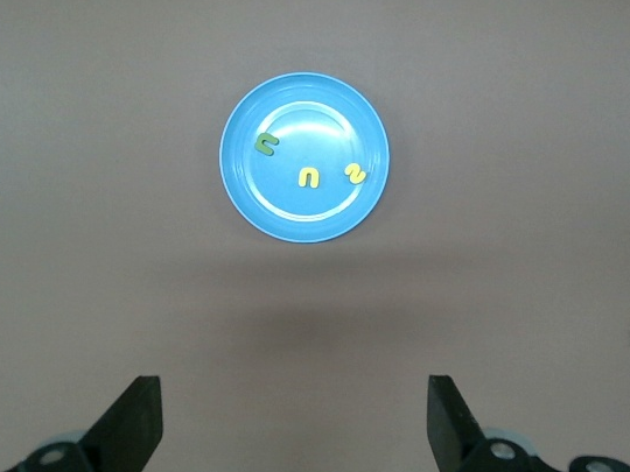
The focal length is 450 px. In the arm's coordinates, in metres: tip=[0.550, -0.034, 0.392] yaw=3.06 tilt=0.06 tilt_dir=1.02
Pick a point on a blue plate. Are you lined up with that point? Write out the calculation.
Blue plate: pixel (303, 148)
Spot straight below the gripper: (325, 220)
Gap right in the picture ~ -0.024 m
Gap up in the picture ~ 0.086 m
Picture right, in the arm's axes = (cos(yaw), sin(yaw)) = (cos(3.06), sin(3.06)) = (-0.997, 0.082)
Picture up, in the arm's axes = (-sin(yaw), cos(yaw)) = (-0.082, -0.997)
Move = gap right * picture right + gap up * picture up = -0.024 * (-0.997, 0.082) + 0.086 * (-0.082, -0.997) = (0.017, -0.088) m
Goal = tip + move = (0.550, -0.034) + (0.017, -0.088) = (0.567, -0.122) m
Length of the move = sqrt(0.017**2 + (-0.088)**2) = 0.090 m
Lined up (within 0.02 m)? 0.090 >= 0.02, so no
